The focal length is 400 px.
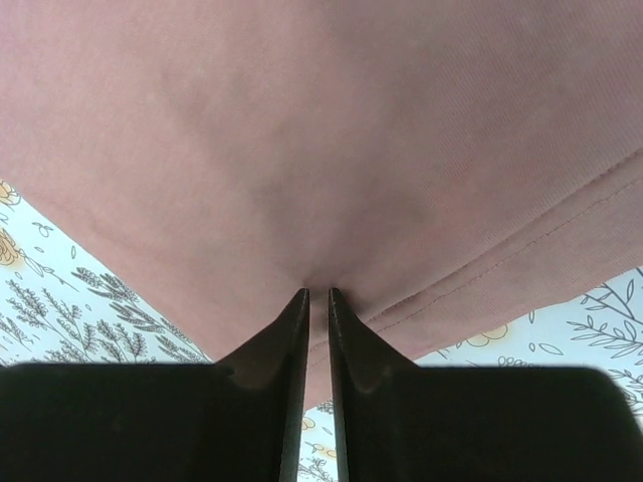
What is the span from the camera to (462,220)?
0.126m

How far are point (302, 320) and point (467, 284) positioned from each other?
0.060m

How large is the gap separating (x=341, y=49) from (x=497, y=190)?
0.200 feet

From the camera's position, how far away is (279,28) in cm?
10.5

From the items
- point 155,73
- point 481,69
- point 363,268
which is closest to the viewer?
point 481,69

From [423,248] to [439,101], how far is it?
0.160ft

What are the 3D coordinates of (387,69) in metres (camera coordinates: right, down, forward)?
(0.018, -0.047, 0.106)

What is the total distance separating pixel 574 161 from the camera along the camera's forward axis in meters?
0.108

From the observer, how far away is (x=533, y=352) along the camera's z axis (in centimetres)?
14.5

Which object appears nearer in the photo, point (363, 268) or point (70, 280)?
point (363, 268)

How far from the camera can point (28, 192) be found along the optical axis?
161mm

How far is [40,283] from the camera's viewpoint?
19.3 cm

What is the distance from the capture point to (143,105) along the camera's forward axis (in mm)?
128

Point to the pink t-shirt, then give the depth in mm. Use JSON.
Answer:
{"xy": [322, 132], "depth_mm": 120}

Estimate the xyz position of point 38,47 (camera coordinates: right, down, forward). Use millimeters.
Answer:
(-89, -62, 123)

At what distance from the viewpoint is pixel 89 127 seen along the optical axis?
0.449 ft

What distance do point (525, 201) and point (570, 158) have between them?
0.016 m
